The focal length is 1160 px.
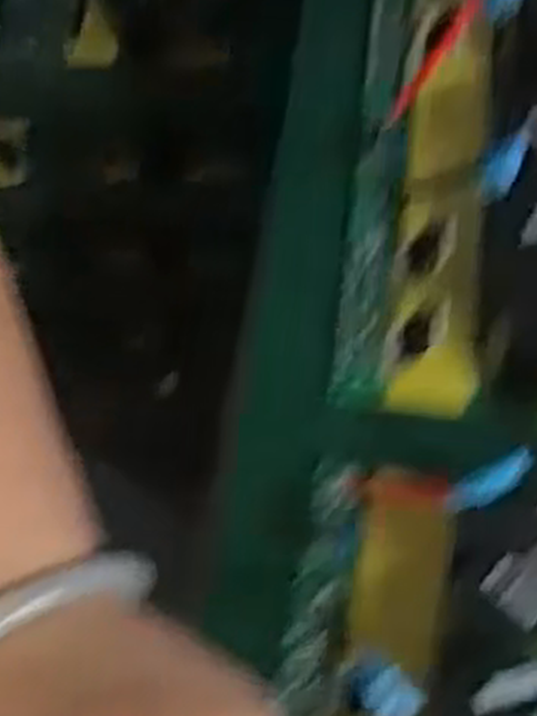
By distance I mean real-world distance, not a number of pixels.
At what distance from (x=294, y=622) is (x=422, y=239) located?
0.135m

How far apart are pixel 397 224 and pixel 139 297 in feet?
1.748

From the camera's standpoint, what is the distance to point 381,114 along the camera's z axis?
1.393 ft

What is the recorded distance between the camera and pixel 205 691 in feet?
0.976

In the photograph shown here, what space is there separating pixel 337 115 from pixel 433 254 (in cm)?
8.4

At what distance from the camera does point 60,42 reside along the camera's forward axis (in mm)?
717

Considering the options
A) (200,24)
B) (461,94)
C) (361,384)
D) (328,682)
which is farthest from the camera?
(200,24)

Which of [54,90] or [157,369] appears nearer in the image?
[54,90]

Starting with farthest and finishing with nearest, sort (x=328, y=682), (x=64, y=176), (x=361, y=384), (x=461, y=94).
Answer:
1. (x=64, y=176)
2. (x=461, y=94)
3. (x=361, y=384)
4. (x=328, y=682)

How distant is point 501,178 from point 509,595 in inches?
5.30

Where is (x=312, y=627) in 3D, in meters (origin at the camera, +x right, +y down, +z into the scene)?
(0.014, 0.085, 0.359)

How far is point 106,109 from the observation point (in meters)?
0.762

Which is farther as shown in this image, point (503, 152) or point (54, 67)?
point (54, 67)

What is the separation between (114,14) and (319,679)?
1.544 feet

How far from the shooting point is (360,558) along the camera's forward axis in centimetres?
36.5

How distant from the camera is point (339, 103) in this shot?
0.444 meters

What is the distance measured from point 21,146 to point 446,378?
19.48 inches

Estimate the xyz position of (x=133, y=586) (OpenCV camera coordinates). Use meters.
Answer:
(-0.039, 0.066, 0.331)

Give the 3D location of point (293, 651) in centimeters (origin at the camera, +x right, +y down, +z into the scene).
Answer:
(0.8, 9.0, 35.3)

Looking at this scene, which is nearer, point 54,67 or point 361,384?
point 361,384

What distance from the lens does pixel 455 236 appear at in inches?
15.04

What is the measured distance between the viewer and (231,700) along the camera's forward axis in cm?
29.8

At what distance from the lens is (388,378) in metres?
0.388
